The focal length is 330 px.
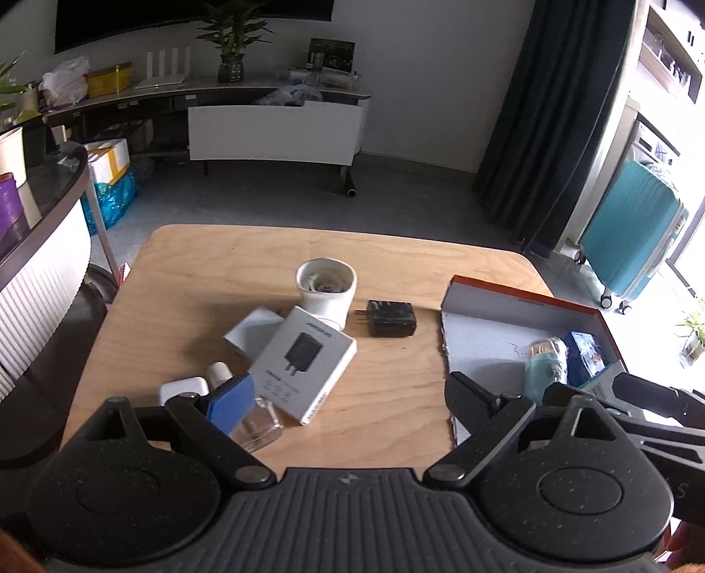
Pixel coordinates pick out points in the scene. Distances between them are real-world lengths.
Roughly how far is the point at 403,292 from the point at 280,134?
2.923ft

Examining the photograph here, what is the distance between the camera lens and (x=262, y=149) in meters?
1.029

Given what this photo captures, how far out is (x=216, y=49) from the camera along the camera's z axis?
3.326 ft

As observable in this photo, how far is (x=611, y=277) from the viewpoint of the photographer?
1087 millimetres

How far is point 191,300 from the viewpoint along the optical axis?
318 mm

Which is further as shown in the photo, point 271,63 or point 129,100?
point 271,63

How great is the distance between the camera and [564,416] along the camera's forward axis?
0.263 feet

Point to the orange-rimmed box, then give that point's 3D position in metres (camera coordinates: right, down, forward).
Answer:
[520,304], at (0.195, 0.001, 0.350)

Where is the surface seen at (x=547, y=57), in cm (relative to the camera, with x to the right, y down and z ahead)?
(80.9, -101.9, 89.9)

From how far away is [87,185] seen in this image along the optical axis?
49.1cm

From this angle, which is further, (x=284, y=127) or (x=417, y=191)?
(x=417, y=191)

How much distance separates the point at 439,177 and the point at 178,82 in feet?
4.507

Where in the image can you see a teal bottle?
(544,359)

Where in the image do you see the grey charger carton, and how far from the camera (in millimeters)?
(304, 362), 242 millimeters

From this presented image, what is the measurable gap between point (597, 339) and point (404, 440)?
0.286m

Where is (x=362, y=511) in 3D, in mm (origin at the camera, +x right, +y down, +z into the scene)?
(2, 36, 48)

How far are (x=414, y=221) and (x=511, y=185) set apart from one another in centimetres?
49.2

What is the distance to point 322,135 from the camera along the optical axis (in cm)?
102.6

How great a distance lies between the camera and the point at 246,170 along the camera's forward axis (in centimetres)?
137.8
